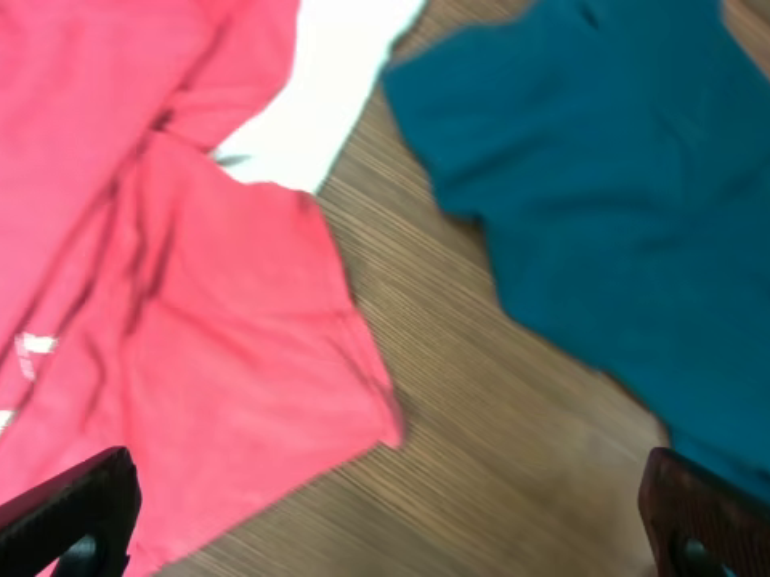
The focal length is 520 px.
Would the gripper still be short of the blue cloth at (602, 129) after advancing 500 millimetres in the direction it points?
Options: Yes | No
Answer:
No
sideways move needed to align with the blue cloth?
Options: right 108 millimetres | left 108 millimetres
Answer:
right 108 millimetres
What is the vertical displacement of the blue cloth from the gripper axis in the tool frame?
Options: down 29 millimetres | up 29 millimetres
Answer:
up 29 millimetres
